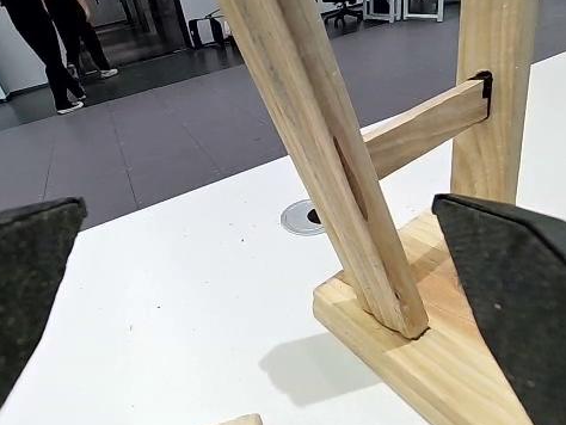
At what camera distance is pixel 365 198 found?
6.61 inches

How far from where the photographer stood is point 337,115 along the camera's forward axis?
14.9cm

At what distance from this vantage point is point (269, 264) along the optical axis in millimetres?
338

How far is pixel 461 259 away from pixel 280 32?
0.10m

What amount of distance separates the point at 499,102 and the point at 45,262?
0.25 m

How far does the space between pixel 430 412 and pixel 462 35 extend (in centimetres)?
22.6

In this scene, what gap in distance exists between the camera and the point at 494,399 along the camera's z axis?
7.22 inches

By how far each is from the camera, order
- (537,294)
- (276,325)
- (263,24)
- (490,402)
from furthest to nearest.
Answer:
1. (276,325)
2. (490,402)
3. (263,24)
4. (537,294)

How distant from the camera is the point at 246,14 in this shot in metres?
0.13

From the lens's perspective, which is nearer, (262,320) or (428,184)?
(262,320)

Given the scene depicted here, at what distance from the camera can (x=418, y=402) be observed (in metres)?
0.20

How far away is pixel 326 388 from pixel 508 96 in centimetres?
21.2

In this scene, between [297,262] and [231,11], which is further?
[297,262]

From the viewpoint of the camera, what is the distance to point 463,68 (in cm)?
23.6

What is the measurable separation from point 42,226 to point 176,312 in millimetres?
250

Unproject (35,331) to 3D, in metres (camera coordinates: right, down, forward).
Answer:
(-0.053, 0.026, 0.079)

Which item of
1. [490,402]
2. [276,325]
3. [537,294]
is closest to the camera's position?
[537,294]

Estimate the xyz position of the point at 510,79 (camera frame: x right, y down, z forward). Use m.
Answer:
(0.137, -0.080, 0.215)

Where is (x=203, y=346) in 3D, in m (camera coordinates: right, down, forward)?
(-0.059, 0.099, 0.271)

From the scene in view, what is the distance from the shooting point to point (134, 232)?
0.42 meters

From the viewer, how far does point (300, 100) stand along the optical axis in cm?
14.6

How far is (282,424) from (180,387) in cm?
7.5
